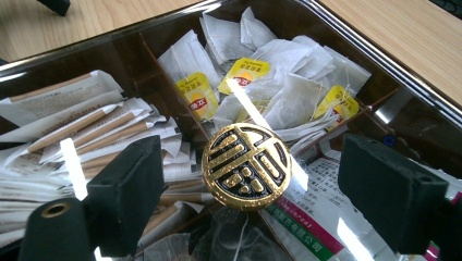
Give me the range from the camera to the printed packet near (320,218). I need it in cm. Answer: about 12.1 centimeters
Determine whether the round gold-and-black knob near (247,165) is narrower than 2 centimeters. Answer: no
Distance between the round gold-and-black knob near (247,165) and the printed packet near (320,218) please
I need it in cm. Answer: about 6.2 centimeters
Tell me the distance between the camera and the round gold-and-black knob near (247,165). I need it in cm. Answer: about 8.5 centimeters
